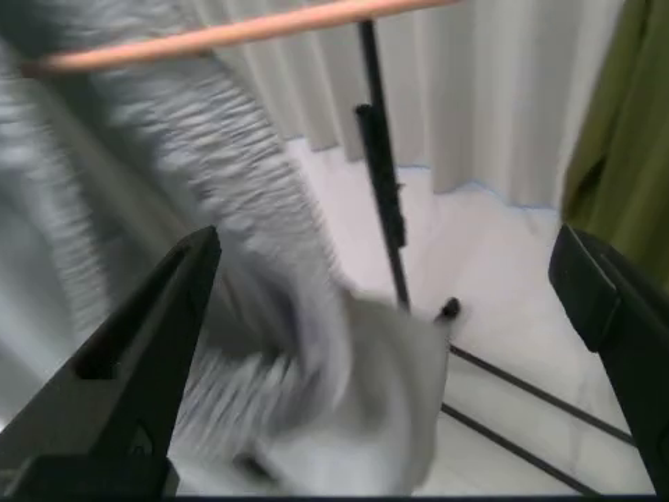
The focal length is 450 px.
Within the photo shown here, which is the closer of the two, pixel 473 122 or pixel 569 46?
pixel 569 46

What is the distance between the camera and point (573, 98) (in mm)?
992

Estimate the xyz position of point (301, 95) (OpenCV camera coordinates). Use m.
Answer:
(-0.113, -0.534, 1.540)

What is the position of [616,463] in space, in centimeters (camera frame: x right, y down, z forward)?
(56.9, 42.9, 87.2)

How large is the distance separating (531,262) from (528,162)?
0.28 m

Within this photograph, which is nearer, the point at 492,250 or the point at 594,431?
the point at 594,431

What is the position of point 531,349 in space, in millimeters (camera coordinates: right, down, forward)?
(480, 239, 1074)

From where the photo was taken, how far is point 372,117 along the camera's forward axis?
1.956 ft

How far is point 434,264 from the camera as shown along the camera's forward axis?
4.255 ft

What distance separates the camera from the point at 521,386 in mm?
1024

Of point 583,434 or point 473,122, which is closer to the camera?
point 583,434

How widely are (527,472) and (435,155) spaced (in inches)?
34.54

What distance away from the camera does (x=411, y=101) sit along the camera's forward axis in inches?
52.30

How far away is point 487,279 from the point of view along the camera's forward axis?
1225mm

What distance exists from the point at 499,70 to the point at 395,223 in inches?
23.69

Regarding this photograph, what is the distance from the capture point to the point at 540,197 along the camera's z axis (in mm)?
1288

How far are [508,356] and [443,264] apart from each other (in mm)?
322

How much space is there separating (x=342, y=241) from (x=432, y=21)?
670mm

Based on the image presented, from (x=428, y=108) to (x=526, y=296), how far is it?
58.0 centimetres

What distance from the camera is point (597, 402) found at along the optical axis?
959mm

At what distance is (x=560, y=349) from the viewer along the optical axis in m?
1.06
